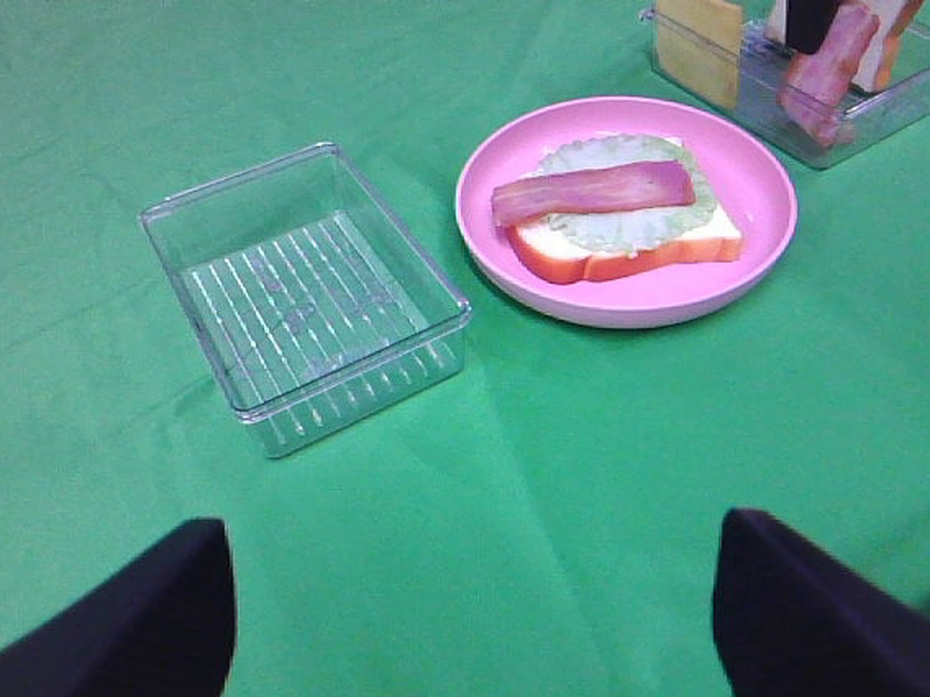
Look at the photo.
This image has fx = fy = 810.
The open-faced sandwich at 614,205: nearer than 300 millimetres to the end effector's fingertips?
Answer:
no
